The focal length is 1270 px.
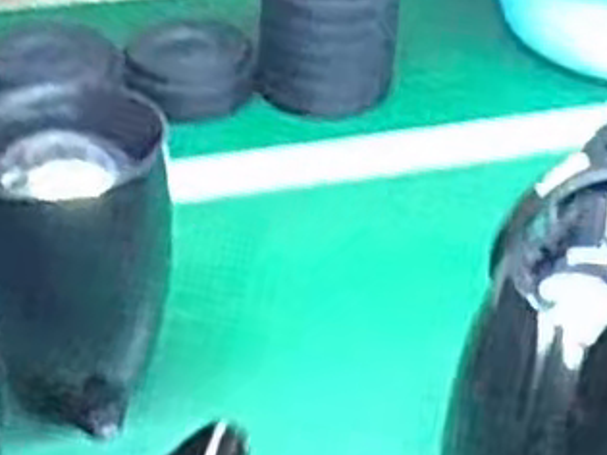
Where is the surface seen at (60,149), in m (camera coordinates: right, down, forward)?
(-0.149, -0.048, 0.788)

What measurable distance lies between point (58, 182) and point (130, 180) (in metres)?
0.042

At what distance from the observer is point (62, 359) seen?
2.679ft

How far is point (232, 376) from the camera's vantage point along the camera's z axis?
1.015 metres

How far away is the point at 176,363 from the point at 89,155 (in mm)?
265

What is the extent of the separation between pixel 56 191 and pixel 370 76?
447 millimetres

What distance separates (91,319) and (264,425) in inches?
10.13

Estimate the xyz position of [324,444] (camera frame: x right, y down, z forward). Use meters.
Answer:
(0.018, 0.177, 1.046)

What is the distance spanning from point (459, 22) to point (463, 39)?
0.018 m

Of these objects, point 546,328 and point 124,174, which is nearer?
point 546,328

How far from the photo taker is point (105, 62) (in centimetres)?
112.3

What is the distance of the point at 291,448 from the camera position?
1039 mm

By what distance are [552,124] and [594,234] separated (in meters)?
0.478

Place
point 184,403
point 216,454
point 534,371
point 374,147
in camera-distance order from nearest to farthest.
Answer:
point 216,454 → point 534,371 → point 184,403 → point 374,147

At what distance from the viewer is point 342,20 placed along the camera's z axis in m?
1.135

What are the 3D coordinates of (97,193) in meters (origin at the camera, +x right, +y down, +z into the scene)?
(-0.122, -0.020, 0.759)

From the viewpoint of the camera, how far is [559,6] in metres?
1.265

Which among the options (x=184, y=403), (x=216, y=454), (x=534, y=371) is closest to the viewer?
(x=216, y=454)

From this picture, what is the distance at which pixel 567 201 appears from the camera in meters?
0.736

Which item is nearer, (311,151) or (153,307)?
(153,307)

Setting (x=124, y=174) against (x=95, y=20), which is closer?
(x=124, y=174)

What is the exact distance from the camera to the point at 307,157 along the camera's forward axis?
1.190 metres

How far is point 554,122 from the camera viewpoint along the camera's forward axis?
116.7 cm
